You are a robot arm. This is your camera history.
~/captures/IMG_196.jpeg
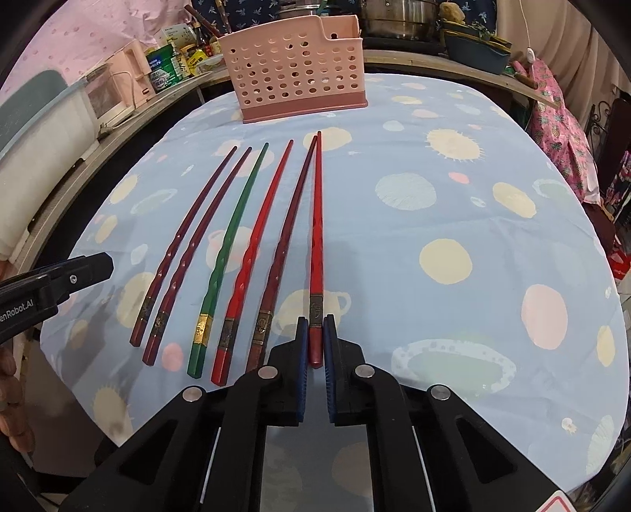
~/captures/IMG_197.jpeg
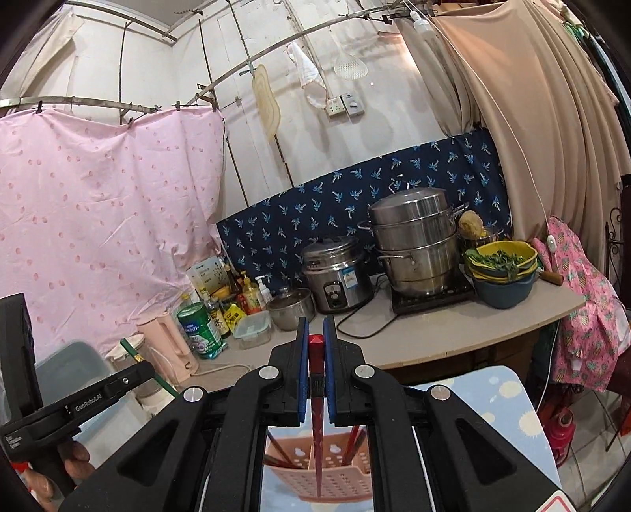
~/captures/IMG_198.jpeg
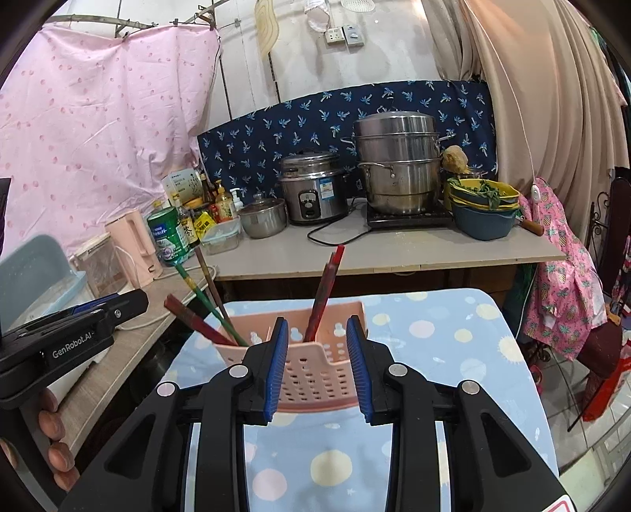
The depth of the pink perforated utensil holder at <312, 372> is 27.1 centimeters.
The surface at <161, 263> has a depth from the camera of 82.3 centimeters.
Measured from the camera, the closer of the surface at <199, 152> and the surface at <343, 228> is the surface at <343, 228>.
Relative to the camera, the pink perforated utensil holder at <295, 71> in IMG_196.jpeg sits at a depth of 24.4 centimeters.
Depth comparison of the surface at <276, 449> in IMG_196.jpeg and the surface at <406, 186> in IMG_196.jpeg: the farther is the surface at <406, 186> in IMG_196.jpeg.
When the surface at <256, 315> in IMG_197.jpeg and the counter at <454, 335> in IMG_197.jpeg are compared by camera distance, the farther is the surface at <256, 315> in IMG_197.jpeg.
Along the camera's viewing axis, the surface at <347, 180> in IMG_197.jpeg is 102.3 centimeters out.
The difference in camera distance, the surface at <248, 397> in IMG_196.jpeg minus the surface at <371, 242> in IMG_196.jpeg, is -9.1 centimeters.
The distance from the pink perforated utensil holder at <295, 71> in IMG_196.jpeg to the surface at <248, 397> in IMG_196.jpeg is 34.3 centimeters.
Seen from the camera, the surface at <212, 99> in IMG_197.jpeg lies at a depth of 107.6 centimeters.
